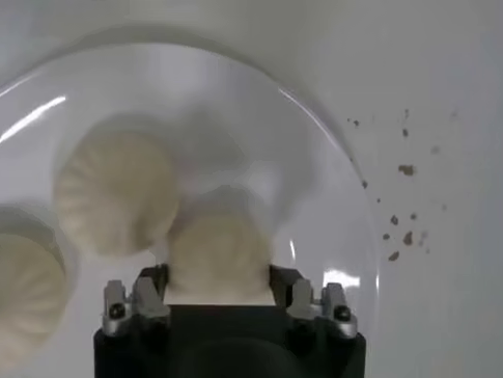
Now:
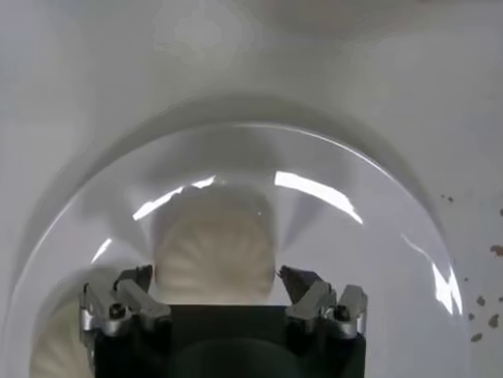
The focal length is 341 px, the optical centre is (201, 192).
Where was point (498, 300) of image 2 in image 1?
[410, 218]
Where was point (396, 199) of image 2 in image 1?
[298, 119]
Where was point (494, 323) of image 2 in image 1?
[408, 240]
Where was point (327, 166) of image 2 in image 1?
[227, 89]
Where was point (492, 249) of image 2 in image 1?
[400, 169]
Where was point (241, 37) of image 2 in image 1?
out of view
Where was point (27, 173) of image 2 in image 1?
out of view
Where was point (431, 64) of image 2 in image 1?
out of view
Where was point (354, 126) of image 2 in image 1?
[256, 56]
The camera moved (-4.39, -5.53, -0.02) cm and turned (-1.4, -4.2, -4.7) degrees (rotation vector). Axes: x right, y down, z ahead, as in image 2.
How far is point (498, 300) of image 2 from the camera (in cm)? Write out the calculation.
Same point in image 1: (410, 218)
Lens distortion: small
Corrected for the turn = (410, 218) rotated by (1.4, 4.2, 4.7) degrees = (443, 230)
Parallax in y = 230 - 300 = -70 px
Pixels from centre = 230 - 192 = 38 px
Depth = (focal length * move down - pixels from centre * move ahead) / parallax = (341 * (-5.53) - 38 * (-0.02)) / (-70) = (-1885.73 - (-0.76)) / (-70) = -1884.97 / (-70) = 26.9 cm
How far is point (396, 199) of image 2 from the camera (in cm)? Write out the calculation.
Same point in image 1: (298, 119)
Lens distortion: small
Corrected for the turn = (298, 119) rotated by (1.4, 4.2, 4.7) degrees = (332, 118)
Parallax in y = 118 - 199 = -81 px
Pixels from centre = 118 - 192 = -74 px
Depth = (focal length * move down - pixels from centre * move ahead) / parallax = (341 * (-5.53) - (-74) * (-0.02)) / (-81) = (-1885.73 - 1.48) / (-81) = -1887.21 / (-81) = 23.3 cm
